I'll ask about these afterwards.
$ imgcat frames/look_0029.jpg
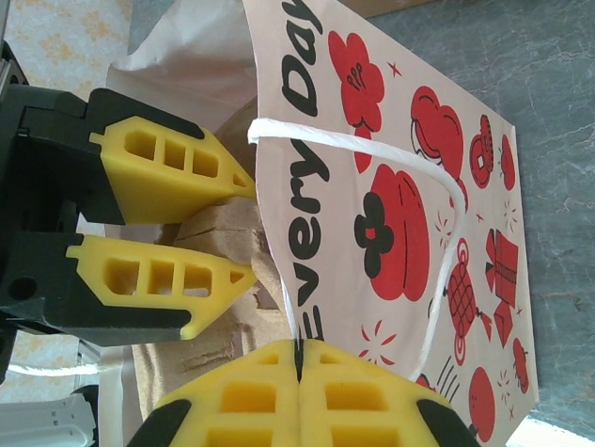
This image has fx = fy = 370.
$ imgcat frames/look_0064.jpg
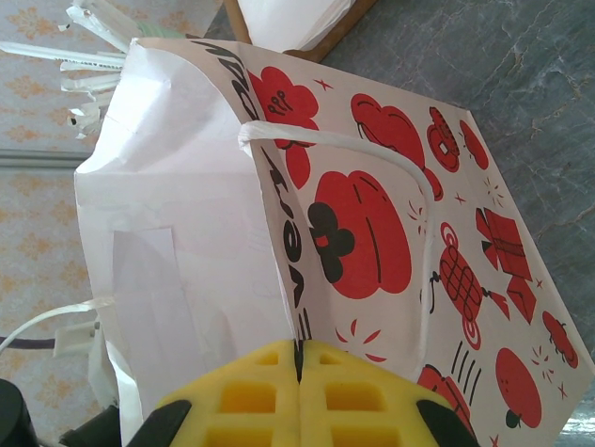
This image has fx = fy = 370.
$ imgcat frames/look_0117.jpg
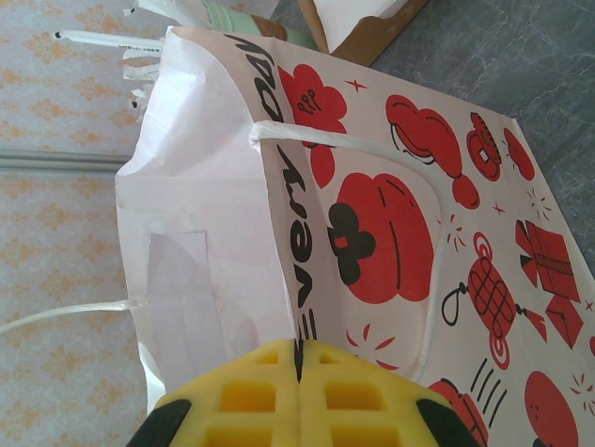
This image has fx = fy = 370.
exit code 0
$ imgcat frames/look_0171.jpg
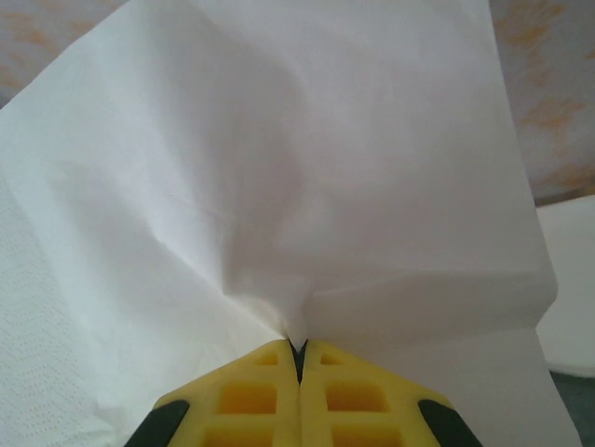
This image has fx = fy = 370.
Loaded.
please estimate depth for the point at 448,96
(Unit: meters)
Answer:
0.106
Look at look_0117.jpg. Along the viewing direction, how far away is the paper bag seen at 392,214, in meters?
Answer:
0.147
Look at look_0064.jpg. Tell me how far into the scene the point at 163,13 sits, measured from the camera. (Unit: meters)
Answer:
0.570
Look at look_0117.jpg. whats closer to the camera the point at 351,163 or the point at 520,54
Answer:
point at 351,163
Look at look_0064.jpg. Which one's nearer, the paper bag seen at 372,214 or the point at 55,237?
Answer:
paper bag seen at 372,214
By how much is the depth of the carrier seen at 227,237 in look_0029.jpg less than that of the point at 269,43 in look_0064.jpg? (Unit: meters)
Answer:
0.280
